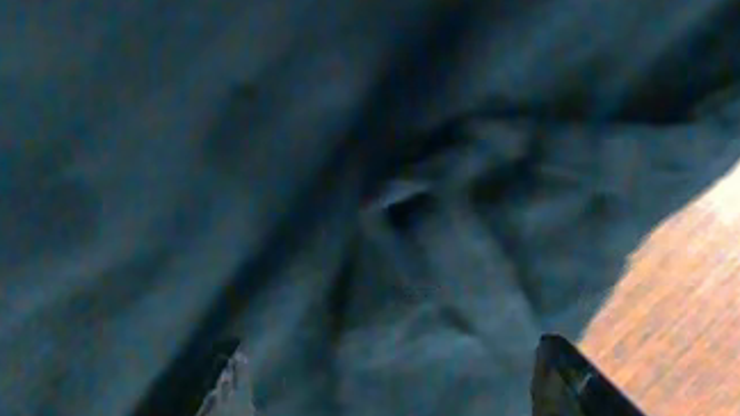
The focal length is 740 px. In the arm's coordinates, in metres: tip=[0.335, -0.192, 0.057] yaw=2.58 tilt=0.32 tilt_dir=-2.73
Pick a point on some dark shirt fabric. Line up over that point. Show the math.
Dark shirt fabric: pixel (261, 12)
Where the gripper would land: (336, 209)
Gap right in the picture ~ -0.015 m
Gap up in the picture ~ 0.043 m
Picture right, in the arm's axes = (cos(yaw), sin(yaw)) = (cos(2.58), sin(2.58)) = (-0.846, 0.533)
Picture up, in the arm's axes = (-sin(yaw), cos(yaw)) = (-0.533, -0.846)
Move = gap right * picture right + gap up * picture up = -0.015 * (-0.846, 0.533) + 0.043 * (-0.533, -0.846) = (-0.010, -0.044) m
Goal = tip + move = (0.335, -0.192) + (-0.010, -0.044) = (0.325, -0.236) m
Distance to move = sqrt((-0.010)**2 + (-0.044)**2) = 0.045 m
Lined up already (within 0.02 m)? 0.045 >= 0.02, so no
